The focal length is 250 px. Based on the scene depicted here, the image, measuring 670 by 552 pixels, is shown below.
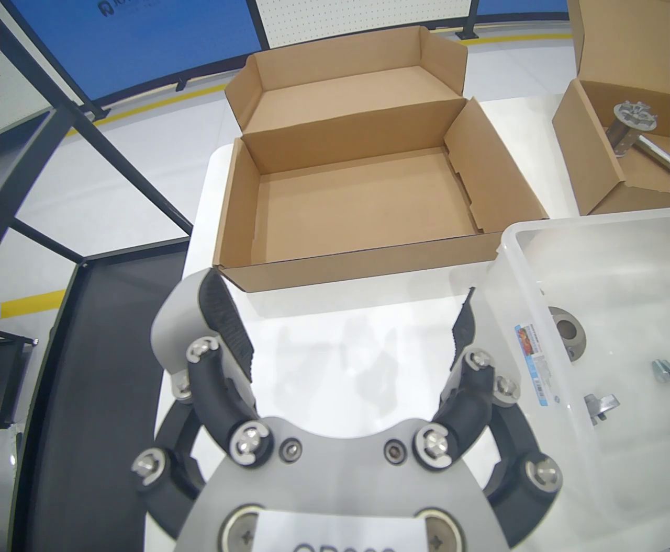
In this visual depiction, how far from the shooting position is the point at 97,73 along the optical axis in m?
1.41

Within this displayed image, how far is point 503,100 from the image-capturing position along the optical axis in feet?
1.33

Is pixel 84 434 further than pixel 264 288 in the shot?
Yes

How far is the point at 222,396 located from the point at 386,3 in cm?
218.4

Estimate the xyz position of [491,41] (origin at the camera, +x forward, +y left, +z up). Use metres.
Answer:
(1.426, -1.019, 1.478)

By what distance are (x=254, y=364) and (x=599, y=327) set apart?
35.8cm

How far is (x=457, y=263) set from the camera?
0.28m

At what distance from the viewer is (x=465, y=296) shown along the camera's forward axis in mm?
269

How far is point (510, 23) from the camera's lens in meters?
1.50

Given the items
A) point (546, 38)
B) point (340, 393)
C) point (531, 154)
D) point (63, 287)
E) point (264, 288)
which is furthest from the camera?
point (546, 38)

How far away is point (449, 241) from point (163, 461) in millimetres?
248

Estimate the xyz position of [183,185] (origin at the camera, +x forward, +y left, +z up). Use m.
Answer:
(1.118, 0.656, 0.420)

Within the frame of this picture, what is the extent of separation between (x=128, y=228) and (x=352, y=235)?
1167mm

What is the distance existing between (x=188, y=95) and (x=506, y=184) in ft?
6.62

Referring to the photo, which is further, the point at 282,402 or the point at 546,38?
the point at 546,38

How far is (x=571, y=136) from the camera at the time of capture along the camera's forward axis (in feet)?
1.03

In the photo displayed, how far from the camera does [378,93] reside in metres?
0.37

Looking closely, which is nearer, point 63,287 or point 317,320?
point 317,320

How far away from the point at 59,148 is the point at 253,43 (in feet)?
4.79

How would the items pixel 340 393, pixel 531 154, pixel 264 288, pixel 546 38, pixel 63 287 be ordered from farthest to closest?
pixel 546 38 > pixel 63 287 > pixel 531 154 > pixel 264 288 > pixel 340 393

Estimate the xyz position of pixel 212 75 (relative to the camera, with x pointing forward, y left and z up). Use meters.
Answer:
(1.617, 0.781, 1.370)

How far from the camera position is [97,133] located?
1.138 ft

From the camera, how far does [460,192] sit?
0.33m
